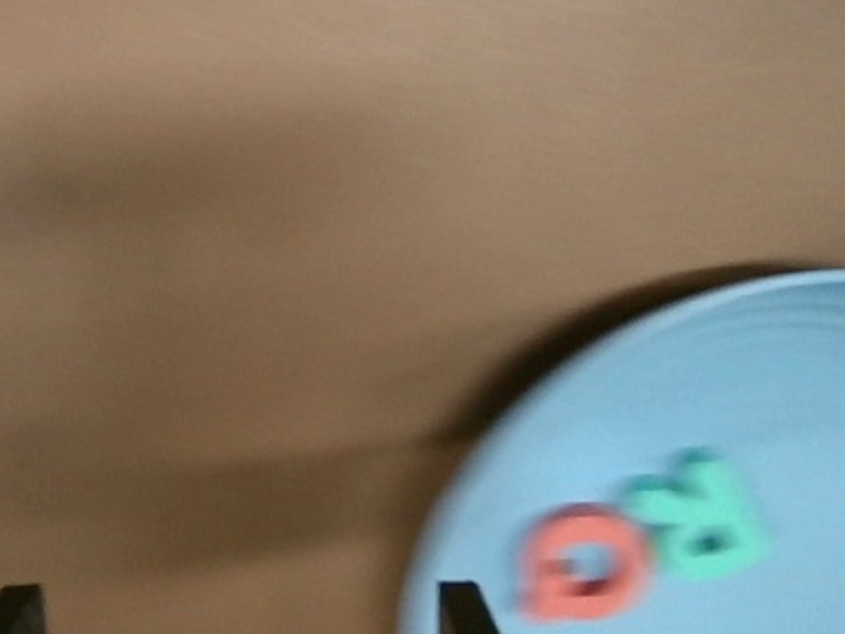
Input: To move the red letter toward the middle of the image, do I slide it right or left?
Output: left
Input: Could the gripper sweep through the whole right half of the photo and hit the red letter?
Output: yes
